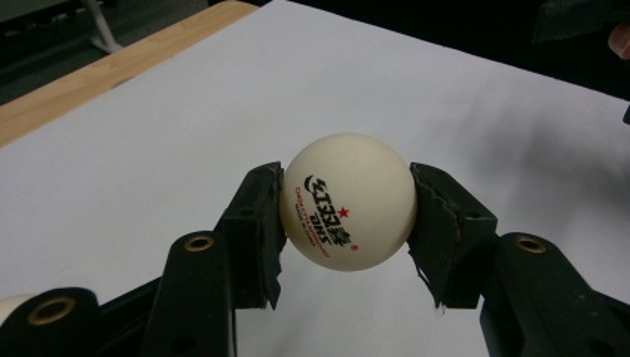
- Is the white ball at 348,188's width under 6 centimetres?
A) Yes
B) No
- A) Yes
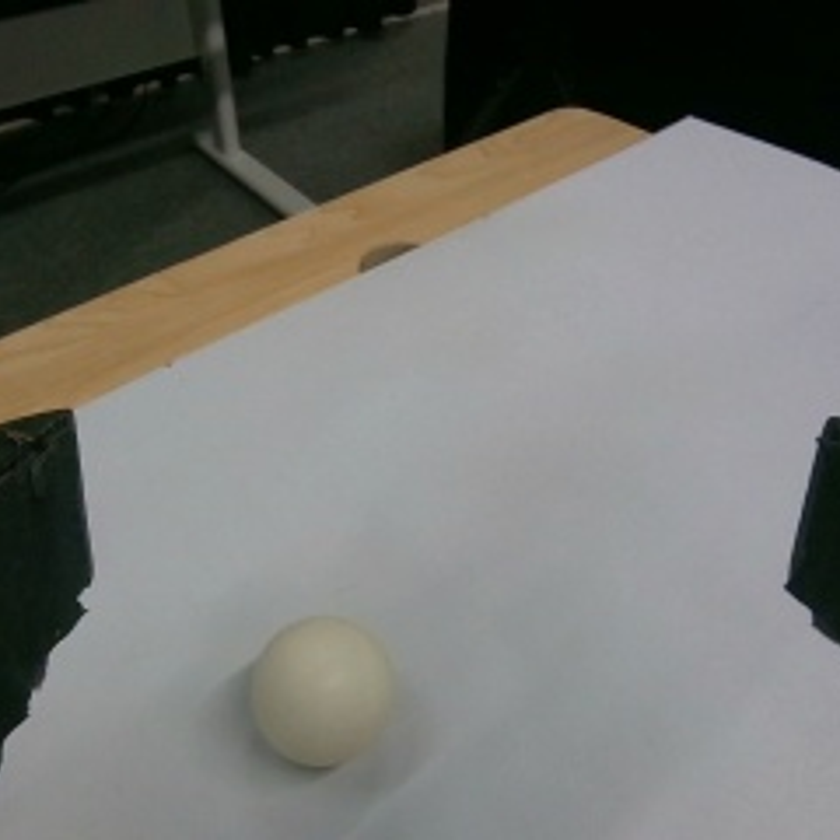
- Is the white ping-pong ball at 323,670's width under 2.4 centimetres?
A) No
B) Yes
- A) No
